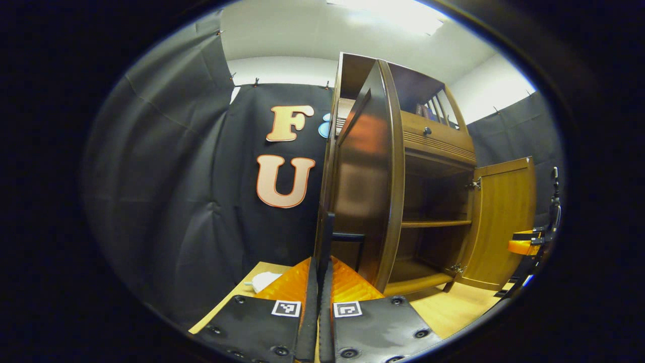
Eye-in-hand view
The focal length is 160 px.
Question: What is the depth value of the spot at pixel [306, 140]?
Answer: I'd say 35.2 inches.

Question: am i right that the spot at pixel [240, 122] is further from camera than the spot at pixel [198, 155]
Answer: Yes

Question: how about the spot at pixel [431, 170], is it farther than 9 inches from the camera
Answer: Yes

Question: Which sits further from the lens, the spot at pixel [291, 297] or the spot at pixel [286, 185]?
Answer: The spot at pixel [286, 185], I'd say.

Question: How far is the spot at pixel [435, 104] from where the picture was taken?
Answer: Looks like 25.3 inches.

